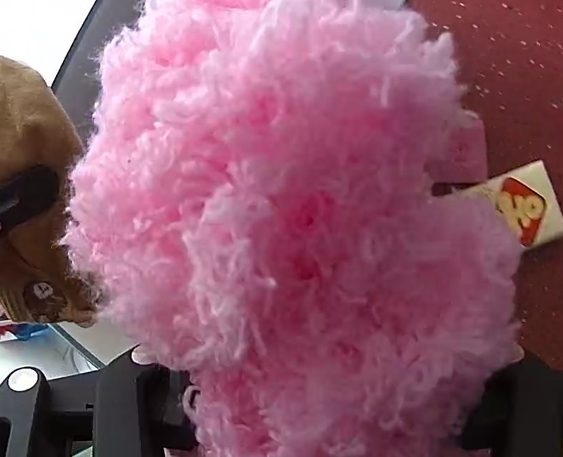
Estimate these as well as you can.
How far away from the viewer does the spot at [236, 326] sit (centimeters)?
Approximately 7.1 centimetres.
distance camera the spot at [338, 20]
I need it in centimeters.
About 6.6 centimetres from the camera.
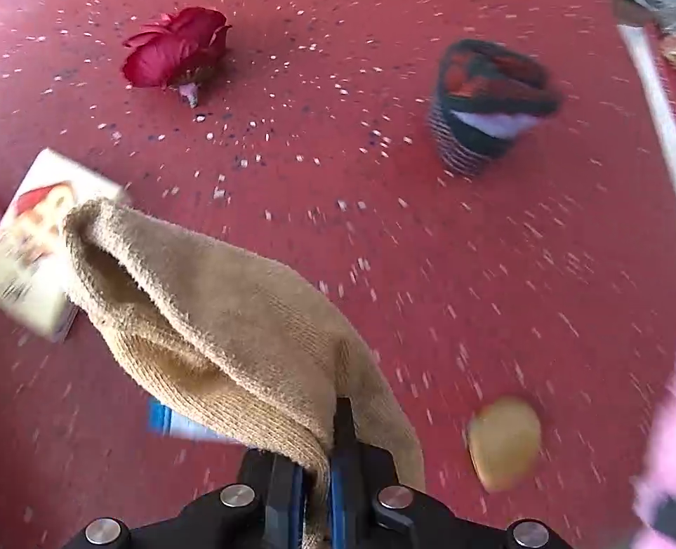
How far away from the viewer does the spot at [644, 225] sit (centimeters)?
Approximately 28.0 centimetres.
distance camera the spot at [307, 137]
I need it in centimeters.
About 21.2 centimetres from the camera.
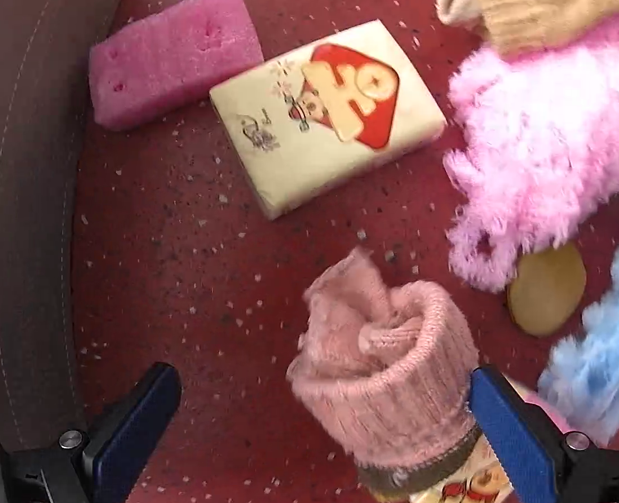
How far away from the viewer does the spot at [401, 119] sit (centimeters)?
Approximately 10.9 centimetres.
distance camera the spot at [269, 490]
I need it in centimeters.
About 13.5 centimetres from the camera.
